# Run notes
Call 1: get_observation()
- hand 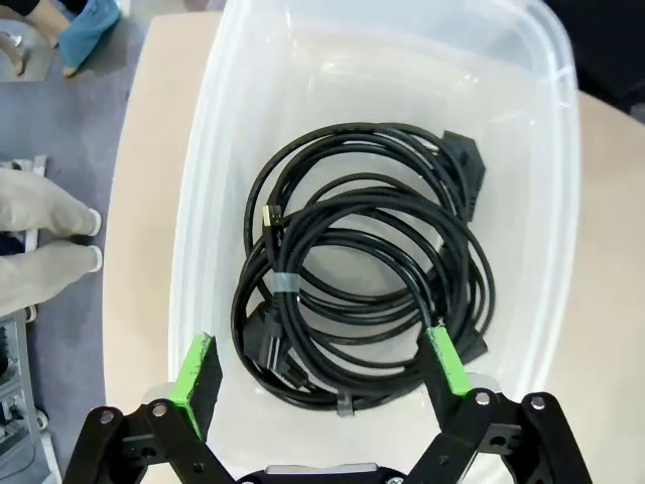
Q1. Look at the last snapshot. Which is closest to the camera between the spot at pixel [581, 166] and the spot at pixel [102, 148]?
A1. The spot at pixel [581, 166].

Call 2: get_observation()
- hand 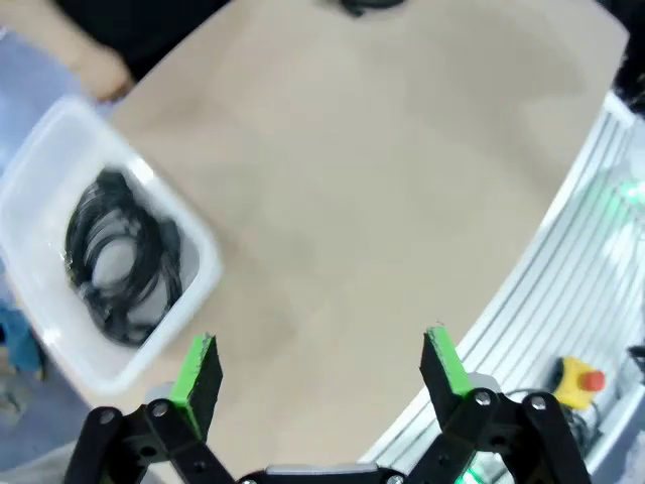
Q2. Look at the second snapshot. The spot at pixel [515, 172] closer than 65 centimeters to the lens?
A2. Yes.

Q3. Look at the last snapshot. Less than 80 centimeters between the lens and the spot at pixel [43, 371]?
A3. No.

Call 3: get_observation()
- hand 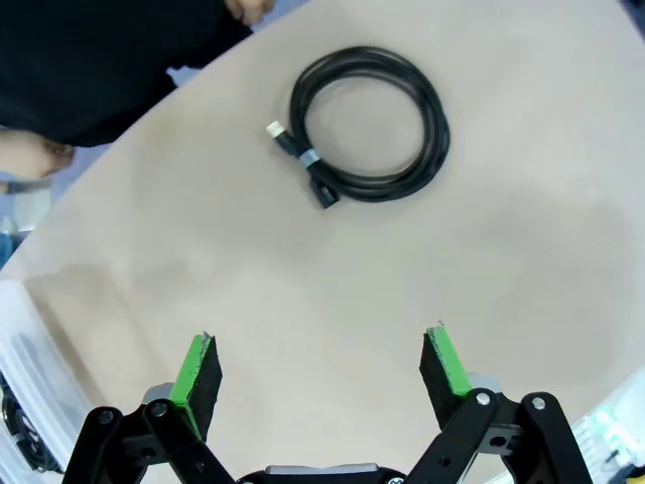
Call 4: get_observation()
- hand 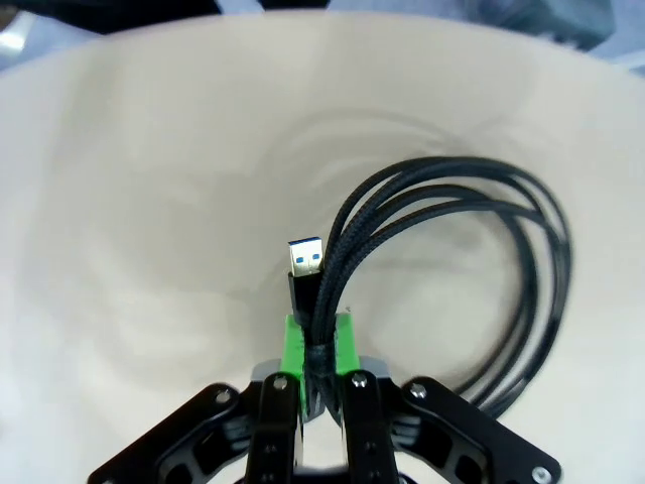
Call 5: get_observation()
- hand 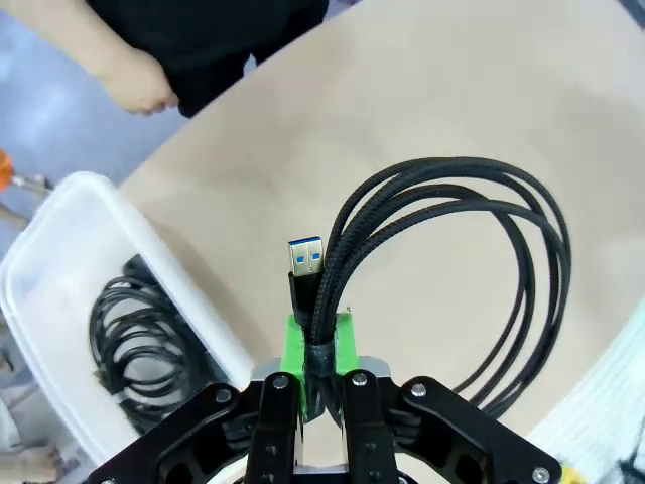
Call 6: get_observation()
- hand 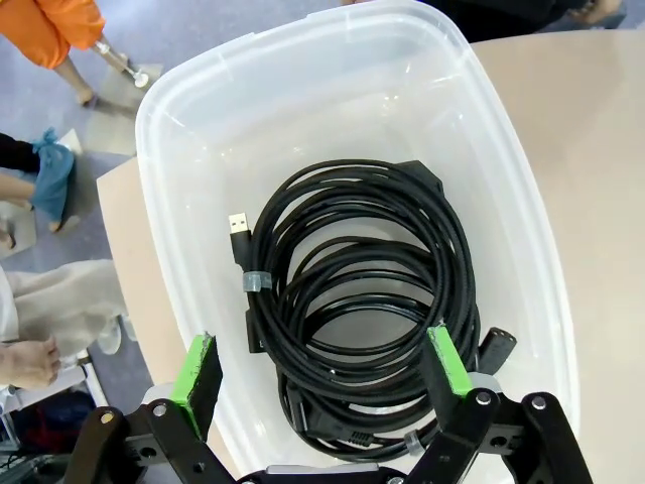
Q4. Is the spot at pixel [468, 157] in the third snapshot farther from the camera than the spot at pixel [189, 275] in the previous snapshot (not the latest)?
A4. No.

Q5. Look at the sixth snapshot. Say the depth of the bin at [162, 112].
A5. Approximately 20.2 centimeters.

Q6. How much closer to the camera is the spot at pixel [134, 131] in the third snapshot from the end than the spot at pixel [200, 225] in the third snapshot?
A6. 20.2 centimeters.

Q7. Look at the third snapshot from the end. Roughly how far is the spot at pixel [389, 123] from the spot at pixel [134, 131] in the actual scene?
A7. Approximately 12.5 centimeters.

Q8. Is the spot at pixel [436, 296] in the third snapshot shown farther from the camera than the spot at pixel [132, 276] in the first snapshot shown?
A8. Yes.

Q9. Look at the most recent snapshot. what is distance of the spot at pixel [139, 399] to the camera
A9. Approximately 116.1 centimeters.

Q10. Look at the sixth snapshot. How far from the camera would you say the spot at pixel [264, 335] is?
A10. Approximately 24.0 centimeters.

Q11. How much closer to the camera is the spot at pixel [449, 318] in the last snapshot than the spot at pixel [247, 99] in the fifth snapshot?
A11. 19.1 centimeters.

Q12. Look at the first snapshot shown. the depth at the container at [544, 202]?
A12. Approximately 19.1 centimeters.

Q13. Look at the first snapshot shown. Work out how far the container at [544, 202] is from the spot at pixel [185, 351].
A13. Approximately 21.7 centimeters.

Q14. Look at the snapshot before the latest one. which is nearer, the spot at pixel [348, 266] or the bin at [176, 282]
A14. The spot at pixel [348, 266].

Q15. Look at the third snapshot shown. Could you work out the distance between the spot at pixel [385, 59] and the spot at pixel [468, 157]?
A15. Approximately 12.5 centimeters.

